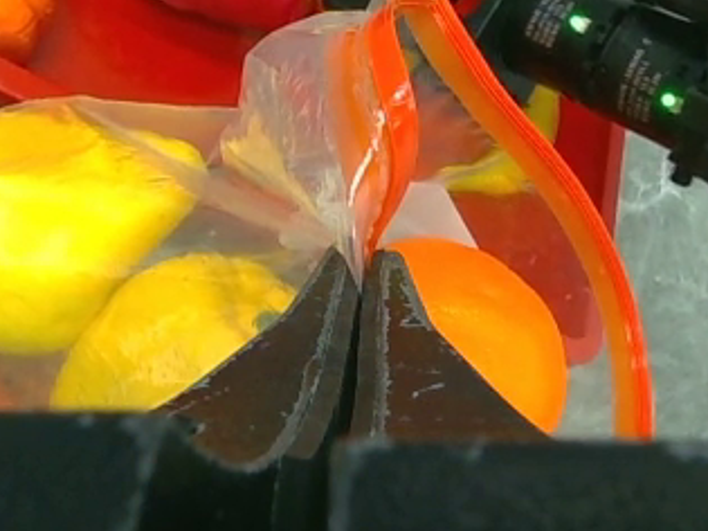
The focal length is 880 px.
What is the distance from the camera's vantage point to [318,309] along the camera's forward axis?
4.47 inches

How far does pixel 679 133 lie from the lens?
35.3 centimetres

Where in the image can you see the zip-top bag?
(286, 102)

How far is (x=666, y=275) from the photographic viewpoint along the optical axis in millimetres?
635

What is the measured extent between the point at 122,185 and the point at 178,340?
0.062 m

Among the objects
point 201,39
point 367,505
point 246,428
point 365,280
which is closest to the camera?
point 367,505

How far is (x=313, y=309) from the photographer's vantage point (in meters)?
0.114

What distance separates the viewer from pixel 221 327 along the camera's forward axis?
0.239 m

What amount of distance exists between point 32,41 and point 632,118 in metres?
0.269

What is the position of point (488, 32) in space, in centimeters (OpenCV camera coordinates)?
(6.4, -11.1, 40.9)

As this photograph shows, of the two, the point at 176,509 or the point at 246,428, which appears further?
the point at 246,428

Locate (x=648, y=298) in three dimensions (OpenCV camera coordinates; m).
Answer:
(0.209, 0.023, 0.621)

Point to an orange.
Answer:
[477,316]

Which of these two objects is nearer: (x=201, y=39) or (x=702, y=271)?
(x=201, y=39)

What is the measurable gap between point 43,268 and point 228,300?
66 mm

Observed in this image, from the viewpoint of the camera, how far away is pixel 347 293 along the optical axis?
0.399ft

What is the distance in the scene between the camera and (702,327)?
64.4 centimetres

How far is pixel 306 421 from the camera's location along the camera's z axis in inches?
3.13

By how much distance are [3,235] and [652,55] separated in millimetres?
269
